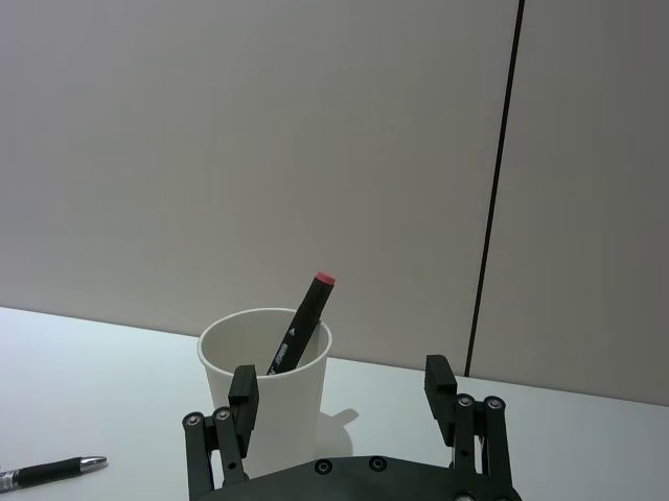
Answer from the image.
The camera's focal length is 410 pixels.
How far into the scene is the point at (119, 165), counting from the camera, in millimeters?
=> 428 millimeters
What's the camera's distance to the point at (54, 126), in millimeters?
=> 426 millimeters
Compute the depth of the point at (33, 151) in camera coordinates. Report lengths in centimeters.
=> 44.2 centimeters
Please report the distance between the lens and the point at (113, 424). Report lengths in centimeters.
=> 36.3 centimeters
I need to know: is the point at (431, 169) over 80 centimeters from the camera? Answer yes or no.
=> no
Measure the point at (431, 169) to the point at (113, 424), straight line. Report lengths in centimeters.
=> 36.1 centimeters
